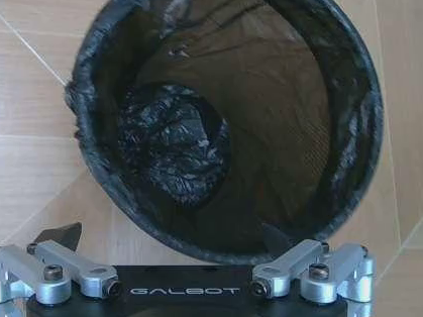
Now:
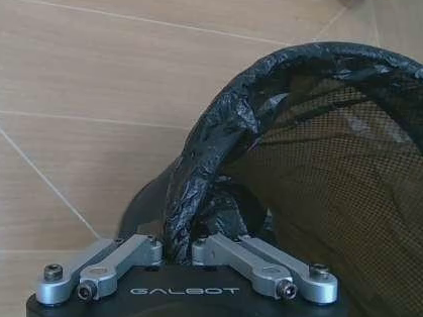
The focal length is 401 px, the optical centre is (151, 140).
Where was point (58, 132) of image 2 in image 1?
[73, 48]
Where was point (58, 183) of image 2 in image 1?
hidden
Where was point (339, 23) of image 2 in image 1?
out of view
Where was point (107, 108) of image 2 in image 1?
hidden
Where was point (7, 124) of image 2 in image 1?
[33, 42]
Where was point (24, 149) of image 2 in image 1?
[47, 61]
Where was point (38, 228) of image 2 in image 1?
[59, 121]
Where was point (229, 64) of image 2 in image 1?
out of view
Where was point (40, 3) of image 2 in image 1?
out of view
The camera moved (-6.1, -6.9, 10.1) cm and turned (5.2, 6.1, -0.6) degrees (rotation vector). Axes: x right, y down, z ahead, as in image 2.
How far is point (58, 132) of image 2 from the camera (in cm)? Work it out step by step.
In image 1: (73, 48)
Lens distortion: small
Corrected for the turn = (73, 48) rotated by (-5.2, -6.1, 0.6) degrees = (30, 83)
Shift in y = 83 - 132 = -49 px
Pixels from centre = 83 - 140 = -57 px
Depth = (focal length * move down - pixels from centre * move ahead) / shift = (401 * (-6.9) - (-57) * 10.1) / (-49) = (-2766.9 - (-575.7)) / (-49) = -2191.2 / (-49) = 44.7 cm
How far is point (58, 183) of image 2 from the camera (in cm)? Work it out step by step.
In image 1: hidden, so can't triangulate
Depth by eye ~ 42.5 cm
